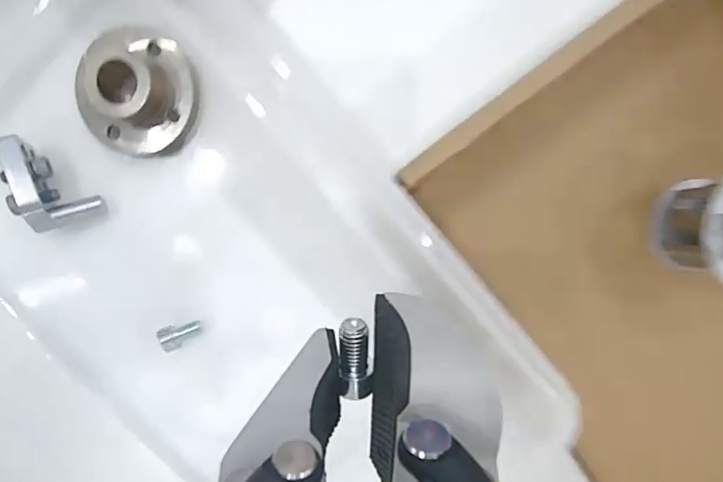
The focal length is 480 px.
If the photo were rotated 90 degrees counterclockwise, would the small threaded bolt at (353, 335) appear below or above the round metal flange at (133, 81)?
above
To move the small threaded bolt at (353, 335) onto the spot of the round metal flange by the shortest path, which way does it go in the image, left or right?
left
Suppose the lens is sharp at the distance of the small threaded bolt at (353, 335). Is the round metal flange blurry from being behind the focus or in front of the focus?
behind the focus
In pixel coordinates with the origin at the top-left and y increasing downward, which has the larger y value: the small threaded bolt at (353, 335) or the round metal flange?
the small threaded bolt
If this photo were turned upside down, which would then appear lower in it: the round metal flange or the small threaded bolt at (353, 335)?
the round metal flange
